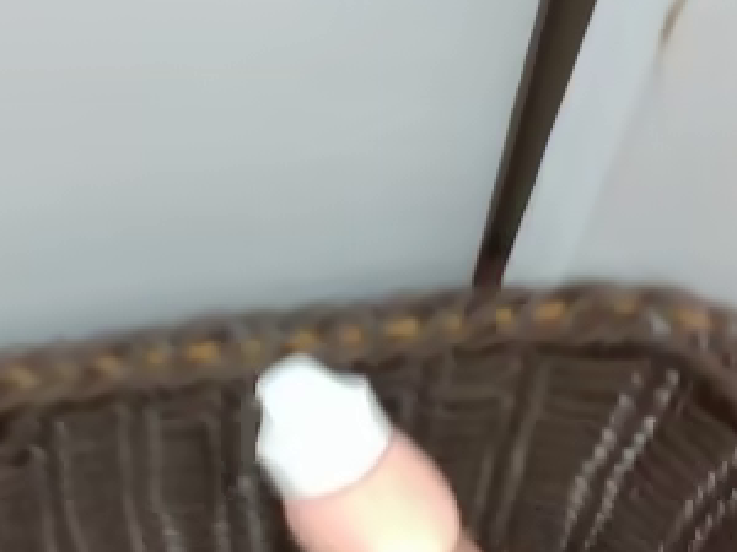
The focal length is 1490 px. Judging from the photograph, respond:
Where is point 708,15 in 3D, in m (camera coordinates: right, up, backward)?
(0.071, 0.054, -0.317)

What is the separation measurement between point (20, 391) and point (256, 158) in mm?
81

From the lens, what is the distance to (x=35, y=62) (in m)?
0.326

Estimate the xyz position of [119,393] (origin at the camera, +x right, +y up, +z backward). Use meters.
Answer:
(-0.060, -0.028, -0.356)

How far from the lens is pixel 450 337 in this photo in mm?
353

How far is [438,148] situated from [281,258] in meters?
0.058

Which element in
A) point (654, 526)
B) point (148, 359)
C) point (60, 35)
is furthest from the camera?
point (654, 526)

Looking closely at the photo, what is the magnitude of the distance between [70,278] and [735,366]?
0.571ft

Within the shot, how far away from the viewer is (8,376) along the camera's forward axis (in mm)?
348

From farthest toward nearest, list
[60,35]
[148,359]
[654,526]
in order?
[654,526], [148,359], [60,35]

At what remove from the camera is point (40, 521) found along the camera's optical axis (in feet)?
1.269

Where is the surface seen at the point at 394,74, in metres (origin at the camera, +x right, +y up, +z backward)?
(0.006, 0.047, -0.352)

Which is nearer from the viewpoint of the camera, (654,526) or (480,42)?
(480,42)

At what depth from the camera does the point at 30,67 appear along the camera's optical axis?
32.7 cm

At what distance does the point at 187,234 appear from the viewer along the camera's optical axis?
393mm

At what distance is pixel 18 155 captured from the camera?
1.162 feet

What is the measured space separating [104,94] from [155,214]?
51mm

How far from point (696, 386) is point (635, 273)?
45 millimetres

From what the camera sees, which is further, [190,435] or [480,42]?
[190,435]

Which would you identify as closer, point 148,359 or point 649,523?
point 148,359

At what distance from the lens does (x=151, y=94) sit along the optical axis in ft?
1.125

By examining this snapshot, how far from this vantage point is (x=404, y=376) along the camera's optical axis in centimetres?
35.6

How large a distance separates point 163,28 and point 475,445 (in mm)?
137
